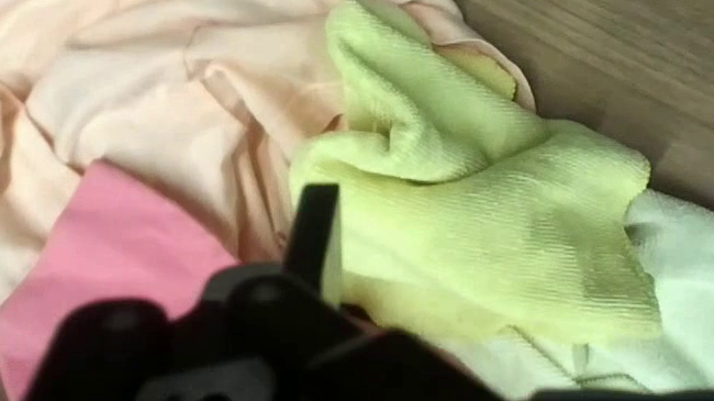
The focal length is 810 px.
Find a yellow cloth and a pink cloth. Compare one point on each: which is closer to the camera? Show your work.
Yellow cloth: pixel (488, 189), depth ~ 31.5 cm
Pink cloth: pixel (132, 249), depth ~ 34.8 cm
Compare the depths: 31.5 < 34.8
Closer: yellow cloth
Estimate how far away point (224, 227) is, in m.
0.364
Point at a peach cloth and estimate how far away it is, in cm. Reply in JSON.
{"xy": [136, 57], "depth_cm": 33.3}
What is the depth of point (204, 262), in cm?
34.7
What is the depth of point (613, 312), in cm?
32.0
